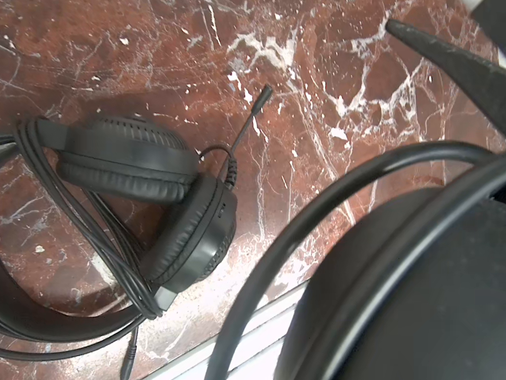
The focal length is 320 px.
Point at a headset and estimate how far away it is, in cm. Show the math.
Position in the image: (125, 157)
Edge pixels: (74, 125), (105, 345)
Span in the image = sqrt((105 - 74)^2 + (345 - 125)^2) = 222 px
Actual span ≈ 16.5 cm
Depth = focal length * actual span / span in the image = 320 * 16.5 / 222 = 23.8 cm
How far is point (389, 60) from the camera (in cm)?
45.9
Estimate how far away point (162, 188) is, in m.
0.24
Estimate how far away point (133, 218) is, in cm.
31.6
